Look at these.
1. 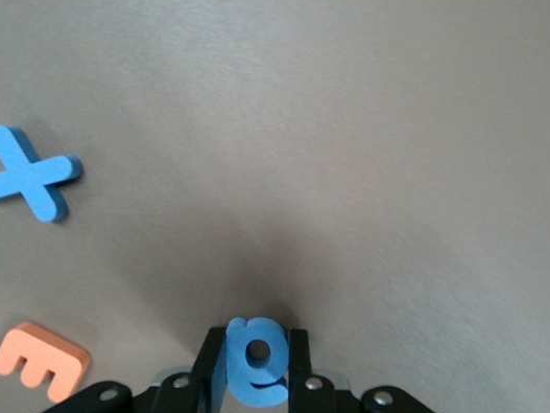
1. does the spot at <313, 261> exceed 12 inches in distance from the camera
No.
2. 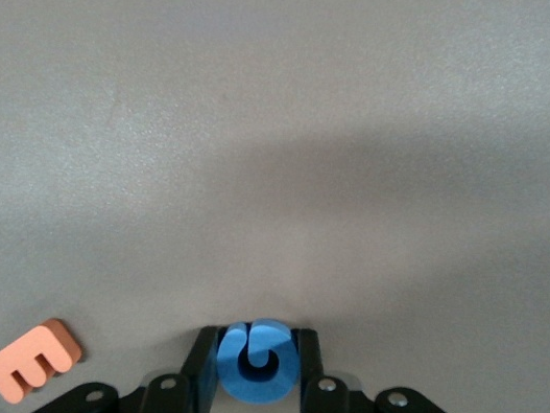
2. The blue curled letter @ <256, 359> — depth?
I'd say 5.9 inches.
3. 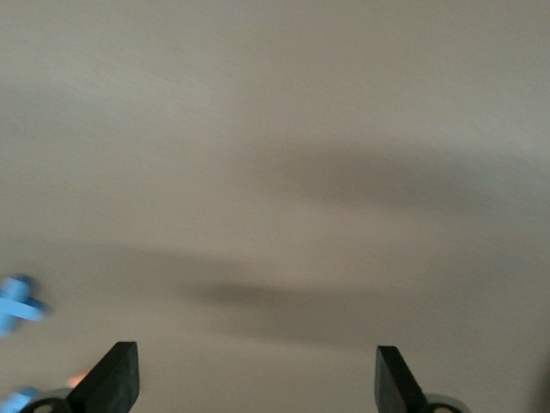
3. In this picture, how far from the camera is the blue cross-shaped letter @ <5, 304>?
Depth: 9.0 inches.
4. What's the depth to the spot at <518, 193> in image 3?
Maybe 8.8 inches.
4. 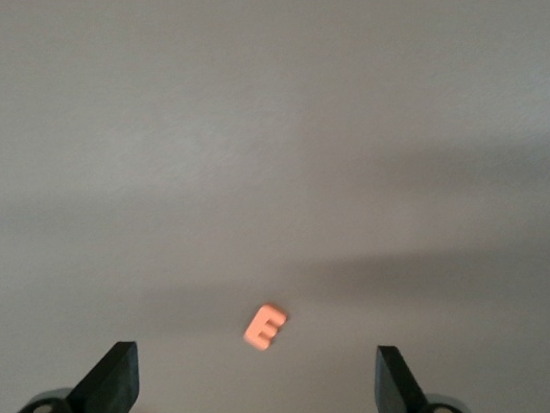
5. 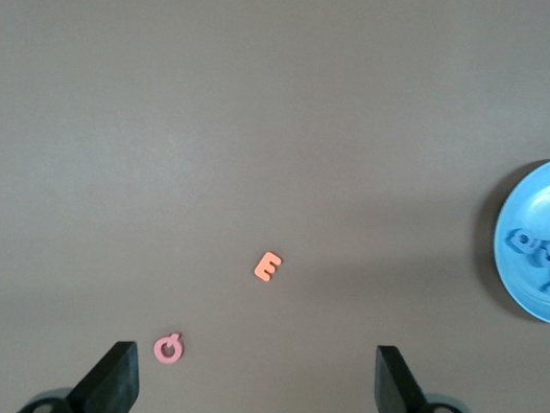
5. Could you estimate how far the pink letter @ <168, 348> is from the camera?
The camera is 19.2 inches from the pink letter @ <168, 348>.
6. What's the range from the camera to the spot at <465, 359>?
Roughly 19.1 inches from the viewpoint.
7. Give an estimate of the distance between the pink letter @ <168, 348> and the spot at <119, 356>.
14.9 inches or so.
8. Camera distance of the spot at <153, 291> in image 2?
About 6.2 inches.
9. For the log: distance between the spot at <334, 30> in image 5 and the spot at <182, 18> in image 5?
It's about 6.9 inches.
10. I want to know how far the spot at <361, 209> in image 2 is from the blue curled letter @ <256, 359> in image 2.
Just about 2.7 inches.
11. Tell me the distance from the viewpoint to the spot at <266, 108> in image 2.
About 5.8 inches.
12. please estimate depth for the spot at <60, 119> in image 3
Maybe 8.5 inches.
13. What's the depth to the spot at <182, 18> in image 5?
18.3 inches.
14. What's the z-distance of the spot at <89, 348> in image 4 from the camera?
The spot at <89, 348> in image 4 sits about 13.3 inches away.
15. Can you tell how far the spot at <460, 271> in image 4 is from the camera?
Depth: 11.2 inches.
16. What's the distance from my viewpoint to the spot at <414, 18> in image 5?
About 18.2 inches.
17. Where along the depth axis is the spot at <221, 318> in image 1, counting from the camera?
Close to 6.3 inches.
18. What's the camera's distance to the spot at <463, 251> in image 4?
Roughly 11.1 inches from the viewpoint.
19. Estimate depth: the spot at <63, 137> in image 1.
The camera is 6.0 inches from the spot at <63, 137> in image 1.
